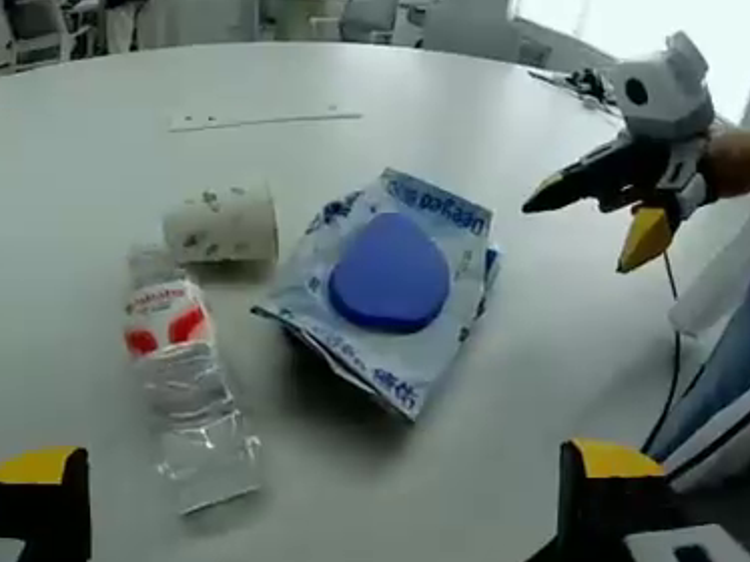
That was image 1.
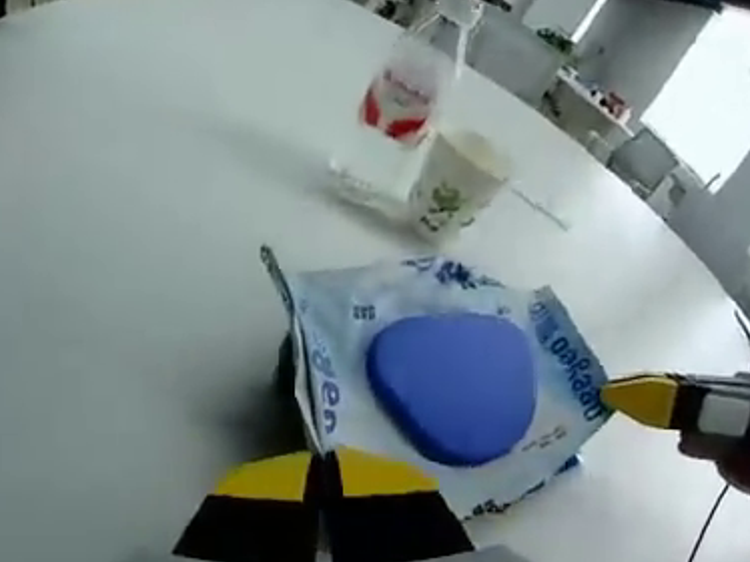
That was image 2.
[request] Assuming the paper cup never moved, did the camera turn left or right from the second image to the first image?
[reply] Right.
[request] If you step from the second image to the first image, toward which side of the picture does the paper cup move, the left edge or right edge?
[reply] Left edge.
